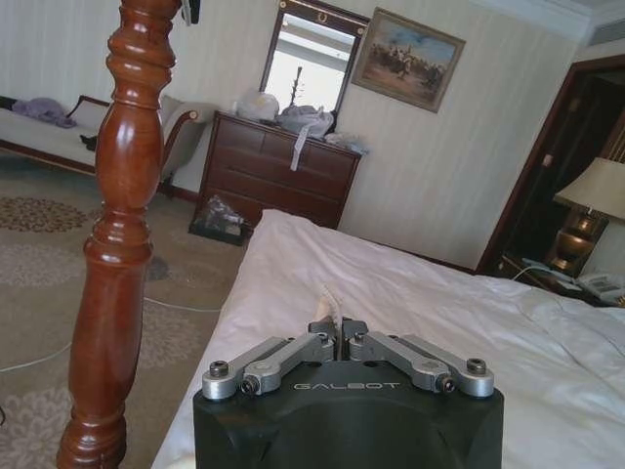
[request] Is the point at column 345, row 288 further back in the scene than the point at column 337, row 36? Return JSON.
[reply] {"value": false}
[request] Report the depth value at the point at column 79, row 92. [m] Return JSON.
[reply] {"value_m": 3.25}
[request] Checking: how far is the point at column 336, row 120 from my camera right now, in m? Return JSON.
[reply] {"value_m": 3.39}
[request] Find the distance between the point at column 337, row 36 and the point at column 336, row 120. [m] Return JSON.
[reply] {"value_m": 0.67}
[request] In this picture, how far from the camera is the point at column 132, row 417, in m? Return JSON.
[reply] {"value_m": 1.25}
[request] Checking: how far is the point at column 61, row 370 from my camera right now, in m? Return JSON.
[reply] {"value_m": 1.33}
[request] dist the point at column 345, row 288 to the point at column 283, row 134, in m? Return JSON.
[reply] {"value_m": 2.05}
[request] How far back from the lens is the point at column 283, row 134, in m? Return JSON.
[reply] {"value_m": 2.95}
